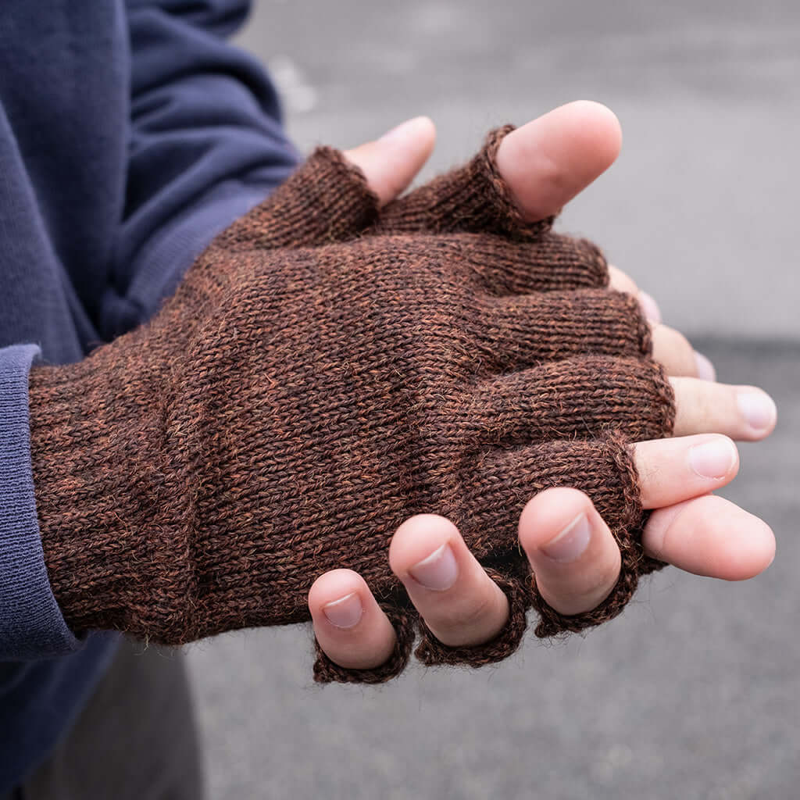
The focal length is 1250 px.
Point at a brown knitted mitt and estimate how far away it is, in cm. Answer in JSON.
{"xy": [342, 419], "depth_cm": 30.9}
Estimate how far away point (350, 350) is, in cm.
31.3
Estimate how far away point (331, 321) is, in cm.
31.6
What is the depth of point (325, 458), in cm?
30.8
